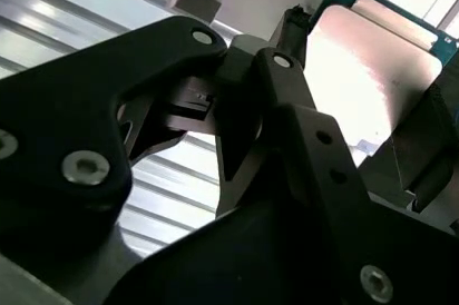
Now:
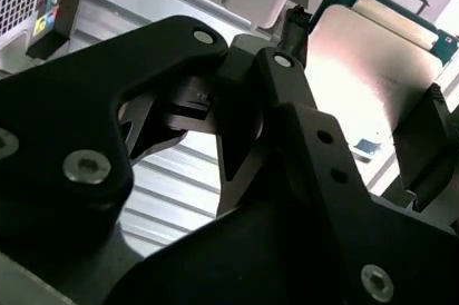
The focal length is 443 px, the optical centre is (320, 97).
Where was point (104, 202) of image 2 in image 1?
on the gripper
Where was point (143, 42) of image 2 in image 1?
on the gripper
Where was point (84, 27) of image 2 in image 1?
out of view
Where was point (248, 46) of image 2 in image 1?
on the gripper
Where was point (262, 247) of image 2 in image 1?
on the gripper
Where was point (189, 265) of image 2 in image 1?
on the gripper
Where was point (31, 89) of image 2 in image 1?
on the gripper
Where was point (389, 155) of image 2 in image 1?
hidden
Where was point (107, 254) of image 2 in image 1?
on the gripper
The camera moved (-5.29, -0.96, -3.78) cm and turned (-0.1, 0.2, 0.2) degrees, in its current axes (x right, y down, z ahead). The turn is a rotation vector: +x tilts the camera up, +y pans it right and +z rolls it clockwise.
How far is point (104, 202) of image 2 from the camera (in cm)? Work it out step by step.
Match in image 1: it moves with the camera, so can't triangulate
Depth by eye ≈ 6.2 cm
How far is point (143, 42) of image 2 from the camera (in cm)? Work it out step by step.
Match in image 1: it moves with the camera, so can't triangulate
Depth by eye ≈ 9.7 cm
